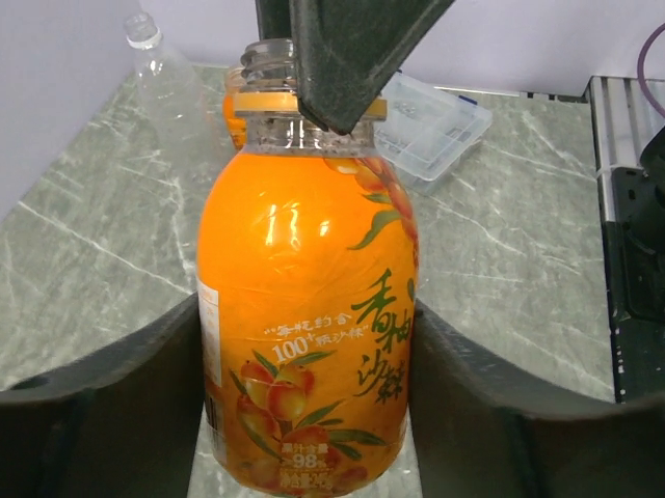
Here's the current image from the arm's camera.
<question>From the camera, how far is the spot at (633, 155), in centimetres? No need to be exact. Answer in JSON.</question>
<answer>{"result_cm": 55}</answer>
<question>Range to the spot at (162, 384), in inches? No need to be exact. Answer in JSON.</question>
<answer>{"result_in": 4}</answer>
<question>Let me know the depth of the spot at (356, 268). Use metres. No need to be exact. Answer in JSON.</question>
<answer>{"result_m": 0.10}</answer>
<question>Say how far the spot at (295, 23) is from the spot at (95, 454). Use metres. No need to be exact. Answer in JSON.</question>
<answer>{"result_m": 0.09}</answer>
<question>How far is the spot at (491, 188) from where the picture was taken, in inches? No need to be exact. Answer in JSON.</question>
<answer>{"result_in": 21}</answer>
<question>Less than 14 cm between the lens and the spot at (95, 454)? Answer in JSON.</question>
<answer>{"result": true}</answer>
